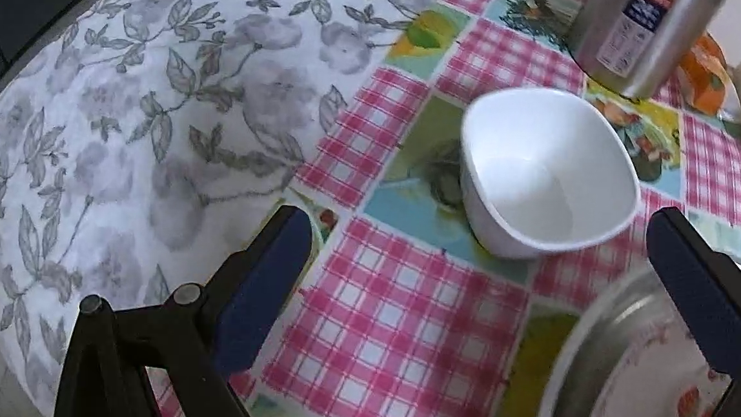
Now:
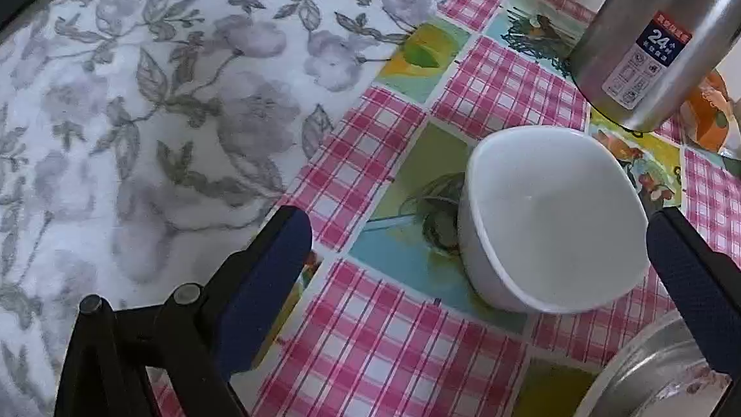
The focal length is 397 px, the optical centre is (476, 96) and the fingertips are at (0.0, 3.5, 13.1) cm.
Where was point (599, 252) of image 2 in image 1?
[593, 203]
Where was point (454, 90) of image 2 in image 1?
[455, 66]
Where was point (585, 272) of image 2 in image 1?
[580, 223]
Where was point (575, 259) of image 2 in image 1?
[572, 213]
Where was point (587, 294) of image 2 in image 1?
[581, 236]
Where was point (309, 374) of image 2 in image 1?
[327, 320]
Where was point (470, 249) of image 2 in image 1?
[471, 204]
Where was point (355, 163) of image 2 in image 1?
[367, 134]
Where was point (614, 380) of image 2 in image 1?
[600, 327]
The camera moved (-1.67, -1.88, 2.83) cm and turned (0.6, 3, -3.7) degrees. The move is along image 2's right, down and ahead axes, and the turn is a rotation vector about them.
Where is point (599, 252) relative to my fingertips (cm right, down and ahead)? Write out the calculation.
Same point in image 1: (593, 203)
Lens distortion: too large to triangulate
Estimated depth ≈ 22.7 cm
Right of the camera ≈ 7.7 cm
Down from the camera ≈ 9.8 cm
From the fingertips = (right, down, depth) − fingertips = (7.7, 9.8, 22.7) − (0.0, 3.5, 13.1) = (7.7, 6.3, 9.6) cm
Between the fingers? no
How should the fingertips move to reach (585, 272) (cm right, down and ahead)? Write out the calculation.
Same point in image 1: (580, 223)
Lens distortion: too large to triangulate
Estimated depth ≈ 22.3 cm
Right of the camera ≈ 6.7 cm
Down from the camera ≈ 10.9 cm
From the fingertips = (right, down, depth) − fingertips = (6.7, 10.9, 22.3) − (0.0, 3.5, 13.1) = (6.7, 7.4, 9.2) cm
Between the fingers? no
